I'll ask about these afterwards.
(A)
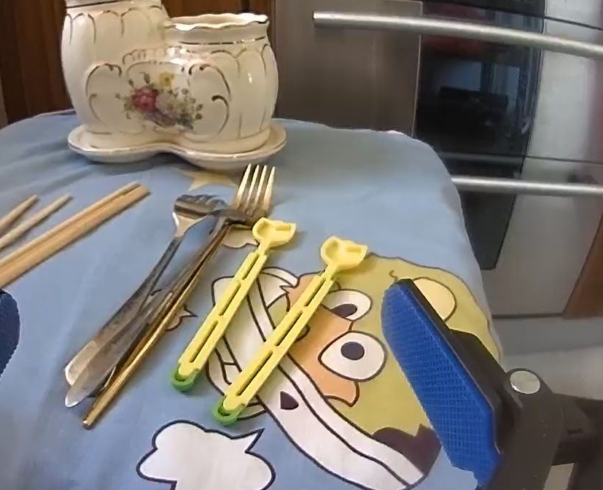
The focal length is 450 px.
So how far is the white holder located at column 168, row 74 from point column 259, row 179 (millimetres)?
100 mm
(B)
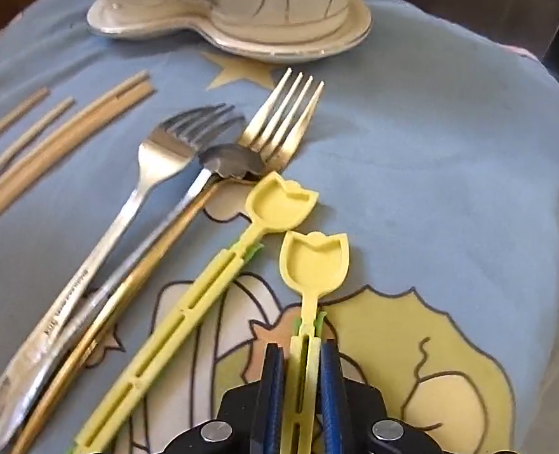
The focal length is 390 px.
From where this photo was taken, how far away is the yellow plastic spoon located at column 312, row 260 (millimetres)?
141 mm
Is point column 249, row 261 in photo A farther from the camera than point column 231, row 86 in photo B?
Yes
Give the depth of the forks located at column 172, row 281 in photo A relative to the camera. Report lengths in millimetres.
223 mm
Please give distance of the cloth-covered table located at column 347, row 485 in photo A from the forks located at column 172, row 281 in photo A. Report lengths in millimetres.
135 mm
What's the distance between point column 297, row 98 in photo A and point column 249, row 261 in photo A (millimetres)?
417 mm
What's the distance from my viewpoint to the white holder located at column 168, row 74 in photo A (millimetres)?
291 mm
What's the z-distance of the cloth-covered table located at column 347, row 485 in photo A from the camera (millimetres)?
138 mm
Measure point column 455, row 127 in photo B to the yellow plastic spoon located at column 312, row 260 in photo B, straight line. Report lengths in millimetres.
107 mm
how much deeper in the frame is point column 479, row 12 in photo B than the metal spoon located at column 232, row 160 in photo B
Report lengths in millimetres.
200 mm
